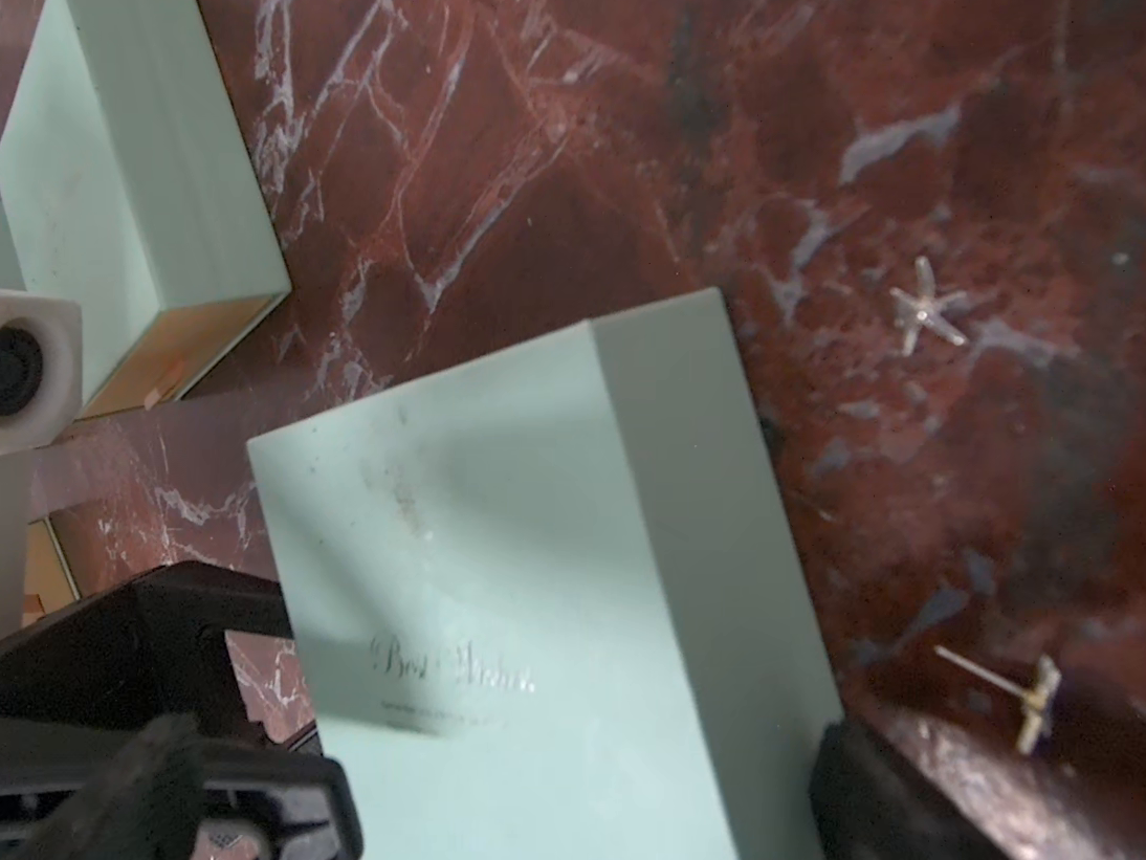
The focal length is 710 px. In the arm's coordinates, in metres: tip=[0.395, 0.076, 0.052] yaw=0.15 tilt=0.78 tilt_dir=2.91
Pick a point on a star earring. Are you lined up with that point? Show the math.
Star earring: pixel (925, 312)
Where the gripper would land if it went straight down: (541, 716)
Gap right in the picture: about 0.034 m
Gap up in the picture: about 0.055 m
Picture right, in the arm's axes = (cos(yaw), sin(yaw)) = (cos(0.15), sin(0.15)) = (0.989, 0.149)
Picture up, in the arm's axes = (-sin(yaw), cos(yaw)) = (-0.149, 0.989)
Move = gap right * picture right + gap up * picture up = 0.034 * (0.989, 0.149) + 0.055 * (-0.149, 0.989) = (0.025, 0.059) m
New position = tip + move = (0.395, 0.076) + (0.025, 0.059) = (0.420, 0.135) m
Distance to move = sqrt(0.025^2 + 0.059^2) = 0.064 m
Lined up (within 0.02 m)? 0.064 >= 0.02, so no
